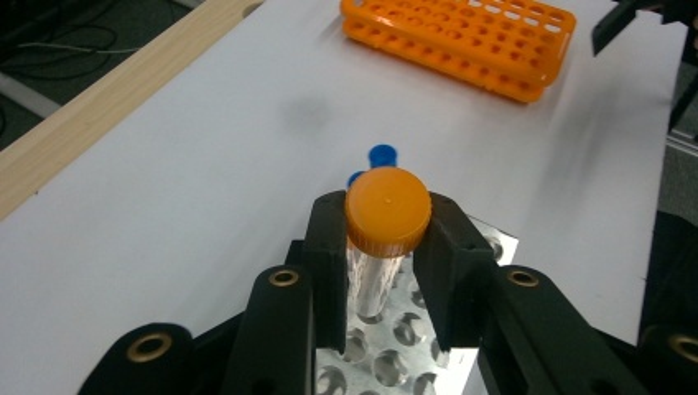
Give me the depth of the spot at pixel (402, 320). I need it in centimetres.
20.3 cm
How far are the spot at pixel (509, 30) and the spot at pixel (443, 213) from each other? I need it in centimetres.
37.7 cm
is the spot at pixel (228, 300) closer than 40 cm to the camera
Yes
Of the two, the spot at pixel (443, 213) and the spot at pixel (369, 353), which is closest to the camera?
The spot at pixel (443, 213)
Work out how far the spot at pixel (509, 30) is from the camera's viewpoint. I need it in centimetres.
38.5 cm
closer to camera: the spot at pixel (534, 84) or the spot at pixel (399, 246)?
The spot at pixel (399, 246)
Checking: how far is the spot at pixel (534, 84) from the spot at pixel (399, 246)? I need it in centimetres.
33.8 cm
